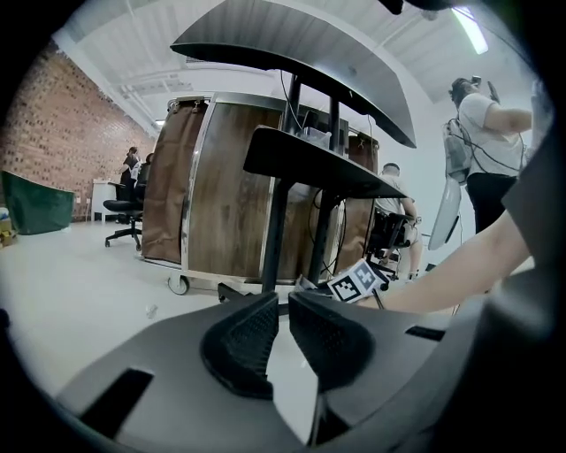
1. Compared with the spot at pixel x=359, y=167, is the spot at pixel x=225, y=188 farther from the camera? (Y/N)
Y
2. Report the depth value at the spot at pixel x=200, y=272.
approximately 55.3 centimeters
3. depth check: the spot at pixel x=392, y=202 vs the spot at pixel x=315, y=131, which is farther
the spot at pixel x=392, y=202
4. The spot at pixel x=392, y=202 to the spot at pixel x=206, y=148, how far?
approximately 150.8 centimeters
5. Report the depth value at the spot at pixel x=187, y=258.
approximately 53.5 centimeters
